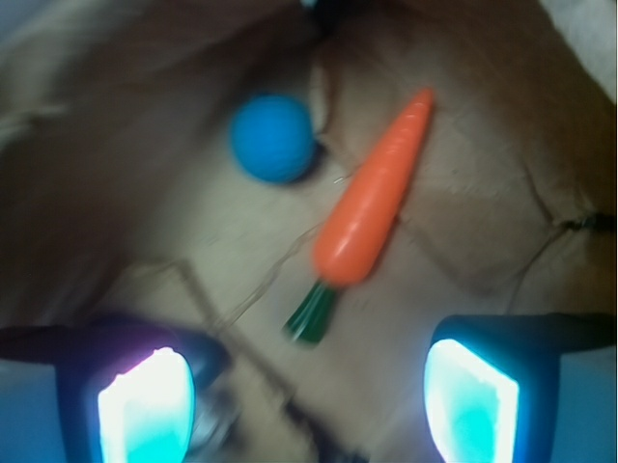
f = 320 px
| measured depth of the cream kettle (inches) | not in this picture |
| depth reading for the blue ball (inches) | 5 |
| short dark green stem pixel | (312, 313) |
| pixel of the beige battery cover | not in view |
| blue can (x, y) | not in this picture |
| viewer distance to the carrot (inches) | 5 |
